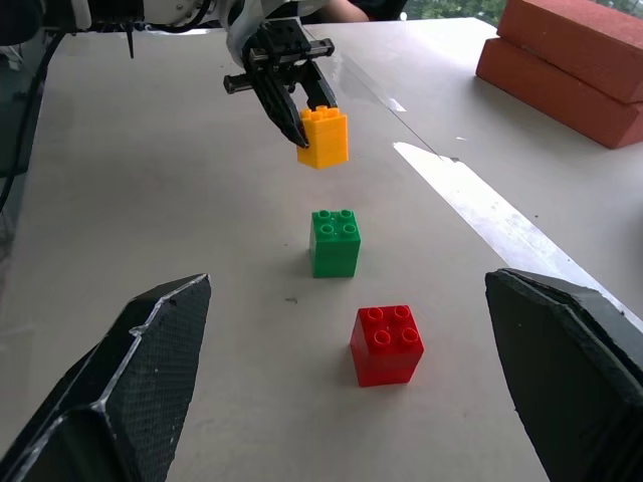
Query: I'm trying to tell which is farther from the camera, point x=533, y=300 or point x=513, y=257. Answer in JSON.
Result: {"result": "point x=513, y=257"}
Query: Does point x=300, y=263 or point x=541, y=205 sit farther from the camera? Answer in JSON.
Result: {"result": "point x=541, y=205"}
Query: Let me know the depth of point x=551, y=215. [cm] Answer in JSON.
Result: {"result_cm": 35.5}
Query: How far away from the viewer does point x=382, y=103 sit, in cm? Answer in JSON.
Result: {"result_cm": 49.5}
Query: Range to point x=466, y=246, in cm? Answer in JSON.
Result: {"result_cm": 32.0}
